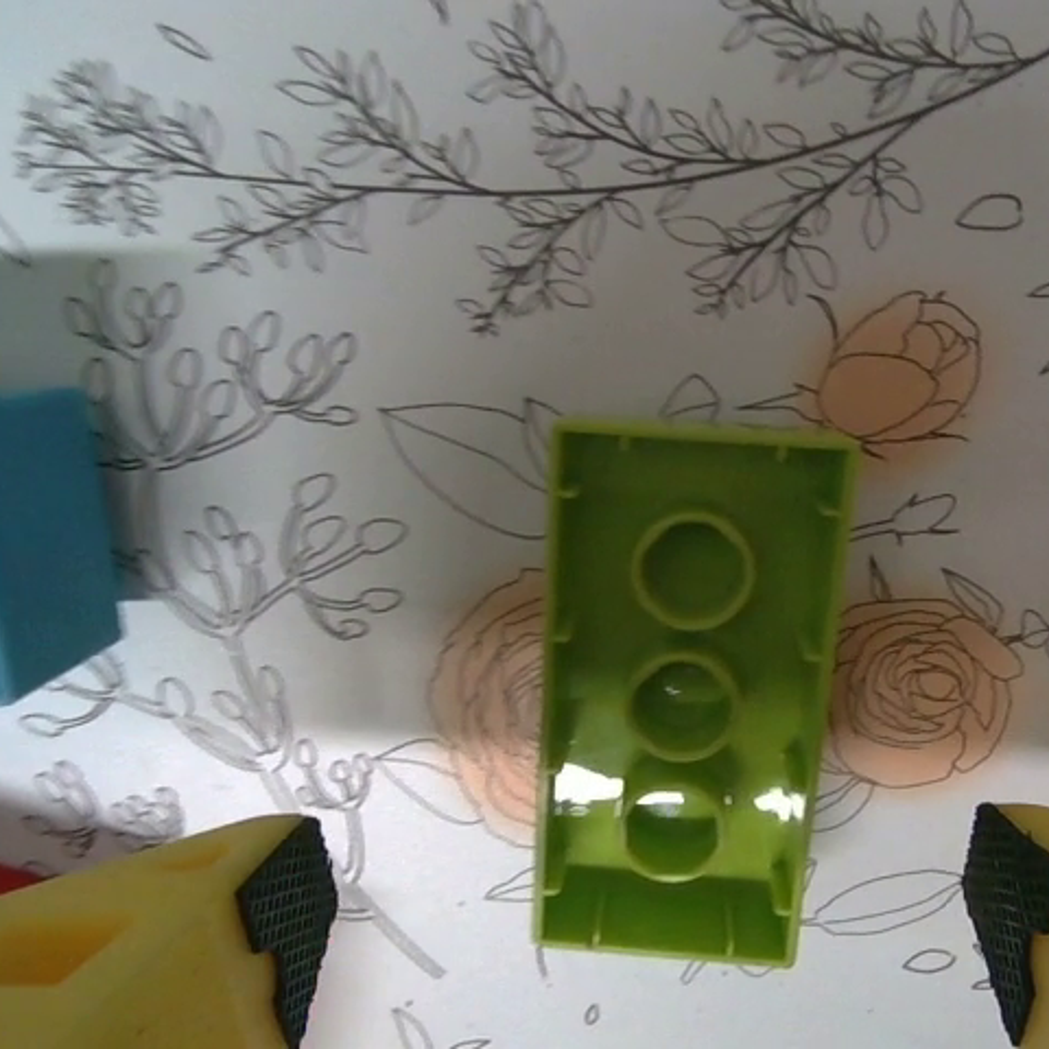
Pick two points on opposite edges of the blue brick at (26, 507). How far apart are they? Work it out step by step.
Actual size ~ 3.2 cm
Endpoints: (26, 392), (26, 693)
Size in pixels = 693 - 392 = 301 px
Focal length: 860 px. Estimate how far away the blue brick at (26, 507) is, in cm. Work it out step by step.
Depth = focal length * actual size / size in pixels = 860 * 3.2 / 301 = 9.1 cm
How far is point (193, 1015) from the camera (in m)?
0.07
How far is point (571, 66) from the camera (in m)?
0.09
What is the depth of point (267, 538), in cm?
10.7
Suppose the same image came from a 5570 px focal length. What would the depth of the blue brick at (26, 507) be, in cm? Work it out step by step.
Depth = focal length * actual size / size in pixels = 5570 * 3.2 / 301 = 59.2 cm
